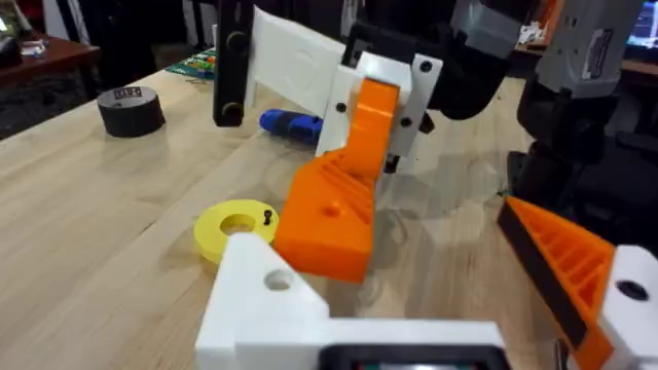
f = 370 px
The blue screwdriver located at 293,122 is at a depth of 22 inches.
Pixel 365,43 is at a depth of 10 inches.
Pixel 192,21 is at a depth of 87 inches.
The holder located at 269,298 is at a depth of 5 inches.
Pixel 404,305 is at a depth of 13 inches.
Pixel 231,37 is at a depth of 12 inches.
